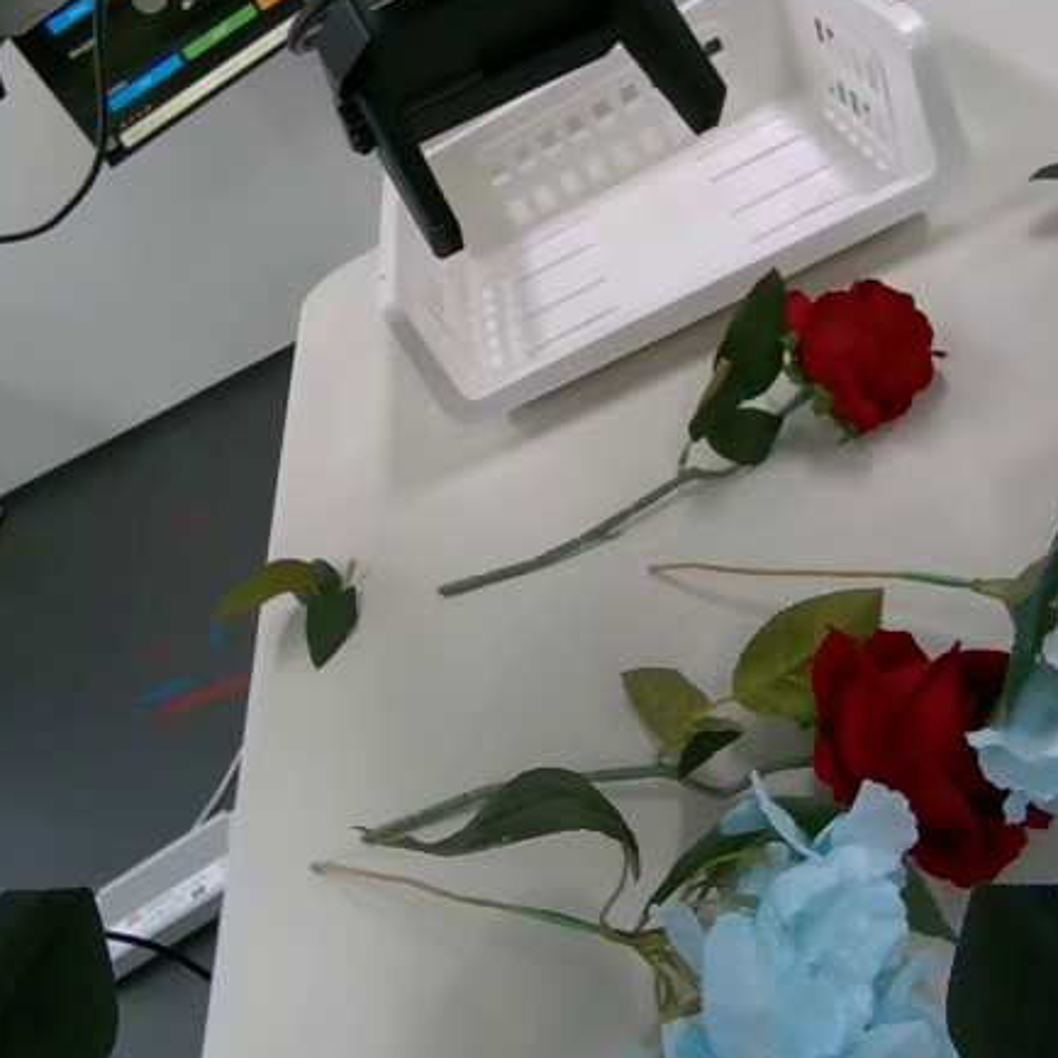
(1) If someone pokes the right side of the blue flower at column 1056, row 749 from the camera's perspective, does it slide farther or closer with respect to the leaf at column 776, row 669?
Solution: closer
(2) Suppose I rotate this shot 90° clockwise to make it portrait. Will the blue flower at column 1056, row 749 sit higher or lower in the frame than the leaf?
Solution: lower
(3) Scanning this image right to left, as in Arabic, would you reach the red rose at column 873, row 354 after or before the centre?
Solution: before
